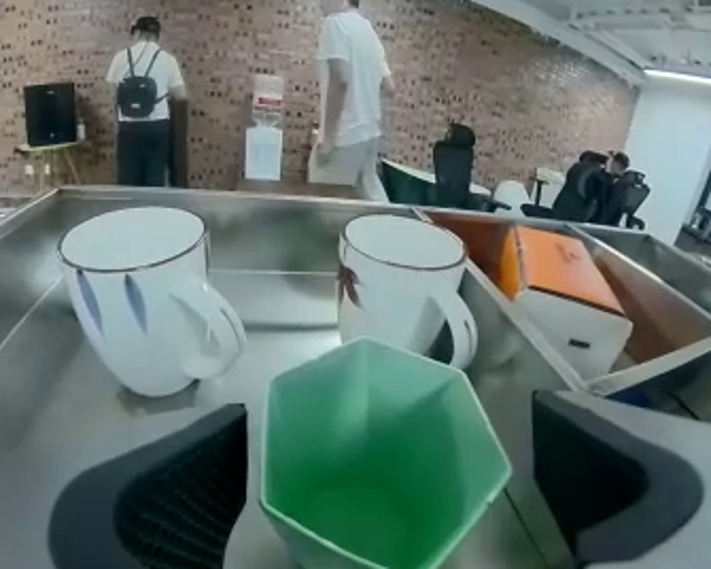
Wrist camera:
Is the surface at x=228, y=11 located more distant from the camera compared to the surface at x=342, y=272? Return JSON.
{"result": true}
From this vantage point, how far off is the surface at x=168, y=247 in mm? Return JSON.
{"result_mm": 147}
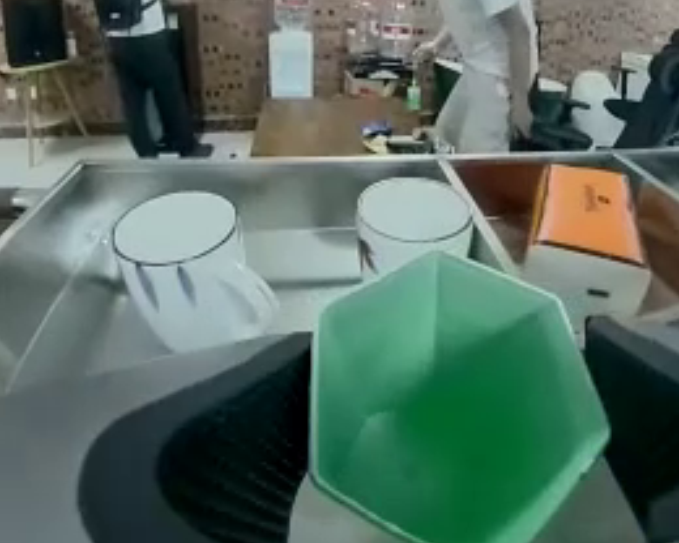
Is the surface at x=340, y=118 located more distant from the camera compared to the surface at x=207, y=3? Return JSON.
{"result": false}
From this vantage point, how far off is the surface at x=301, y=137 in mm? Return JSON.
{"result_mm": 1275}
